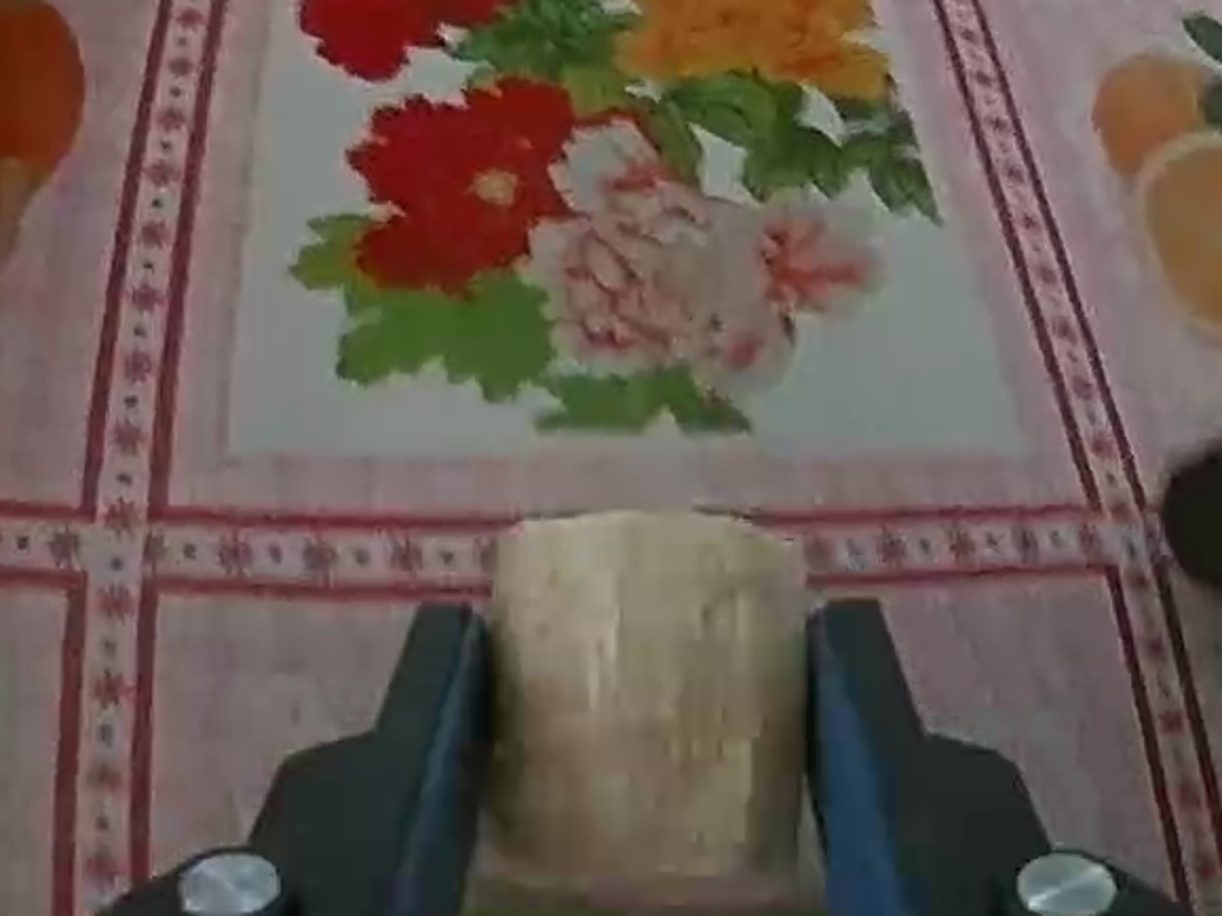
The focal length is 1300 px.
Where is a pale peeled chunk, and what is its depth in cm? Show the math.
Pixel: (653, 663)
Edge pixels: (648, 513), (648, 876)
Span in the image = 876 - 513 = 363 px
Physical span ≈ 3.2 cm
Depth = focal length · physical span / span in the image = 1300 · 3.2 / 363 = 11.5 cm
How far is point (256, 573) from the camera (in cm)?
12.9
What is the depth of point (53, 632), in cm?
12.0
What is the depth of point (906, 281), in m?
0.171
